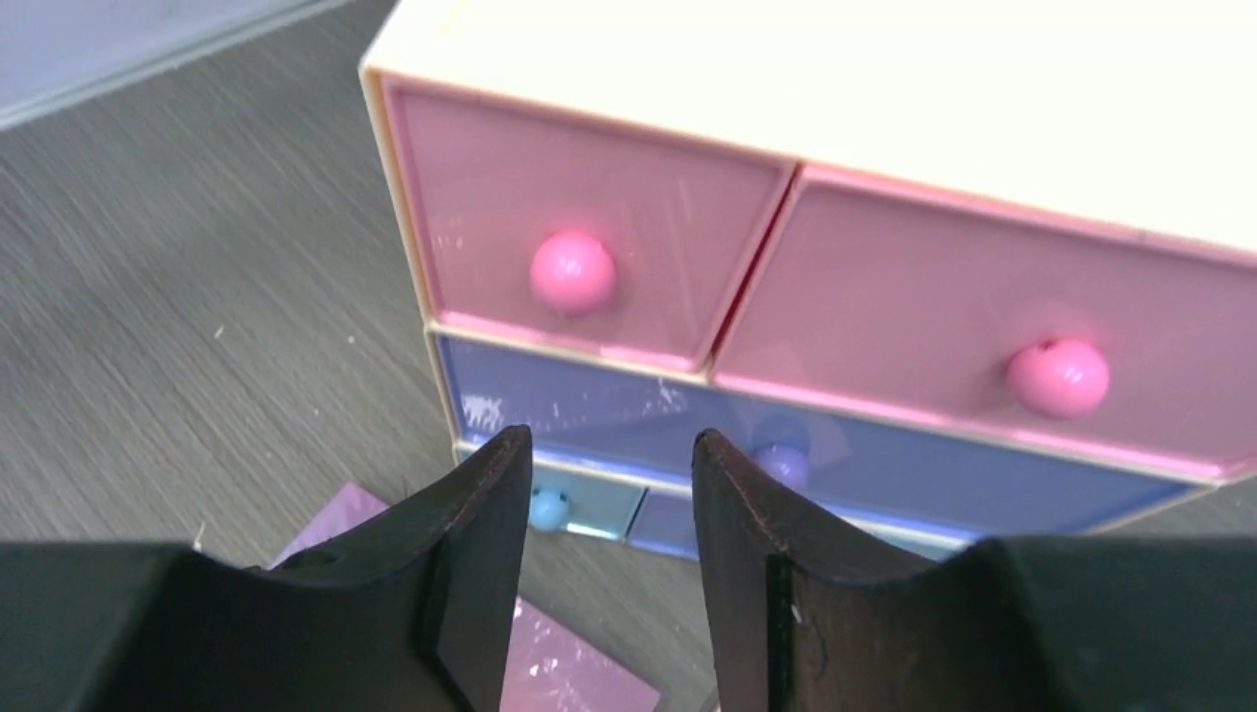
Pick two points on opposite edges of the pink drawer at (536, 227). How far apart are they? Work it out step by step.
True size ≈ 7.1 cm
Edges: (407, 200), (745, 271)
Size in the image = √((745 - 407)² + (271 - 200)²) = 345 px
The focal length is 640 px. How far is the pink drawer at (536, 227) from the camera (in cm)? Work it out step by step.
Depth = focal length × true size / size in the image = 640 × 7.1 / 345 = 13.2 cm
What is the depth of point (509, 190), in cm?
12.6
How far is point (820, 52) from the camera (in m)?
0.126
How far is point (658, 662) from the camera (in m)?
0.286
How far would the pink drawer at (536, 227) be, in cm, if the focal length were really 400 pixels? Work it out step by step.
Depth = focal length × true size / size in the image = 400 × 7.1 / 345 = 8.2 cm
